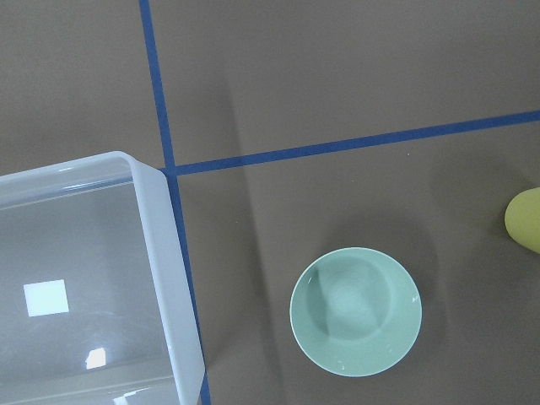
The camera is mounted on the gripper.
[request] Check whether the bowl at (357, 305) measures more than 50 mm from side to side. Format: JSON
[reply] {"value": true}
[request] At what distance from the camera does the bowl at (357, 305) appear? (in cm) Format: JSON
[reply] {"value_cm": 40.2}
